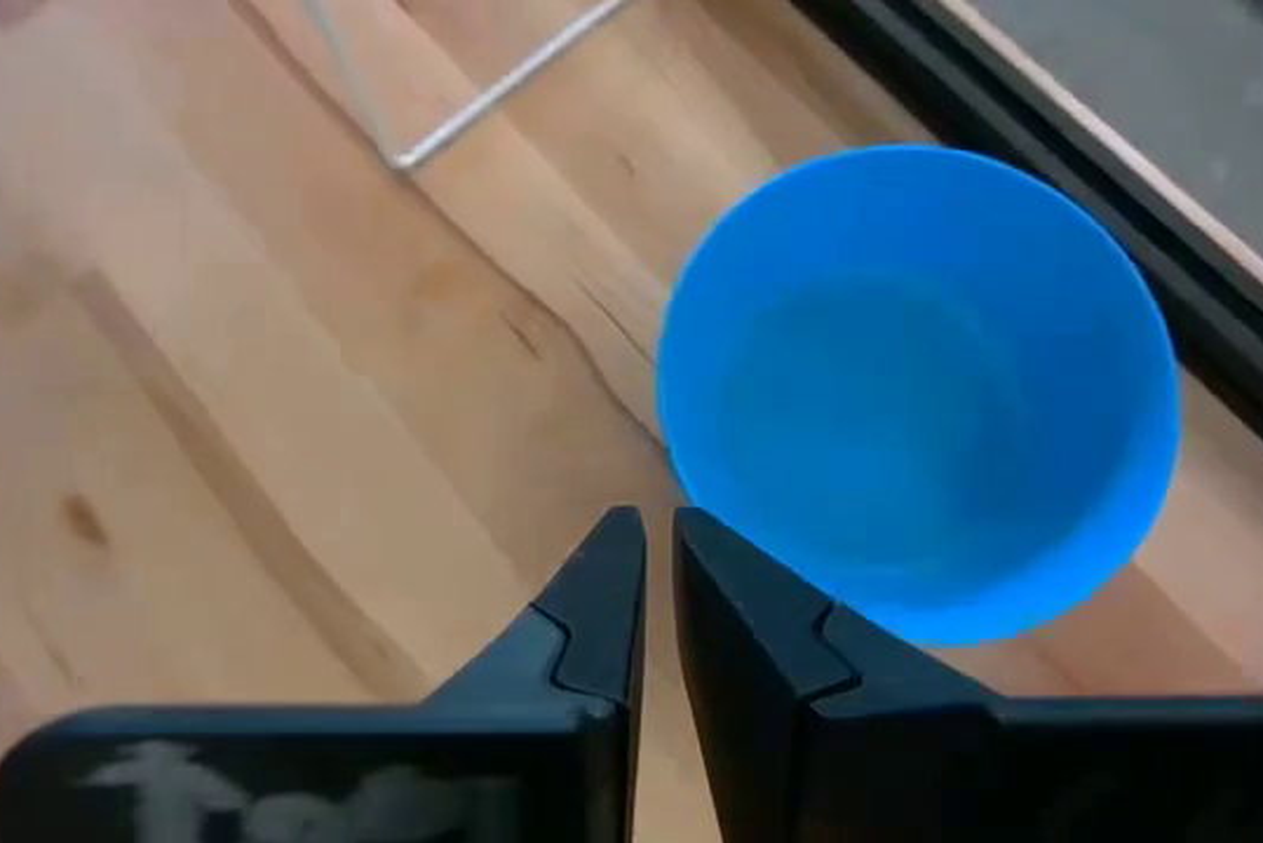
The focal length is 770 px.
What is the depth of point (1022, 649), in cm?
20.8
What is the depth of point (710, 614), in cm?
8.5
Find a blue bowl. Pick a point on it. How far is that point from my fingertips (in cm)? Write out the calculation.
Where the fingertips would meet: at (674, 549), depth ≈ 10.9 cm
Blue bowl: at (923, 419), depth ≈ 22.1 cm
Ahead = object depth − fingertip depth = 22.1 − 10.9 = 11.2 cm
Right of the fingertips ≈ 8.3 cm
Down from the fingertips ≈ -1.9 cm
Total distance = √(ahead² + right² + down²) = √(11.2² + 8.3² + (-1.9)²) = 14.1 cm
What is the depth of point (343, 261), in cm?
24.3
